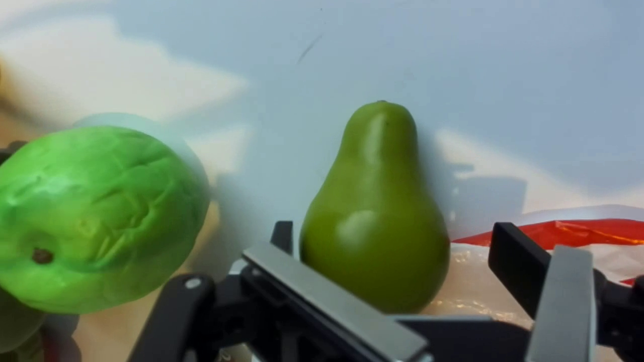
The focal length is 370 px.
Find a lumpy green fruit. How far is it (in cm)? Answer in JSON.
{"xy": [101, 211], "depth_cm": 13.1}
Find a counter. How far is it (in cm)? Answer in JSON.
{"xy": [453, 60], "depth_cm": 17.2}
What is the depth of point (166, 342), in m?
0.080
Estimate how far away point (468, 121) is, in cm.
18.1
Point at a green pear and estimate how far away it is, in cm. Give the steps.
Position in the image: (375, 216)
Edges: (325, 178), (448, 234)
Size in the image = sqrt((448 - 325)**2 + (234 - 178)**2) = 135 px
True size ~ 5.5 cm
Distance from the camera = focal length * true size / size in the image = 370 * 5.5 / 135 = 15.1 cm
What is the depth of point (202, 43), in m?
0.173
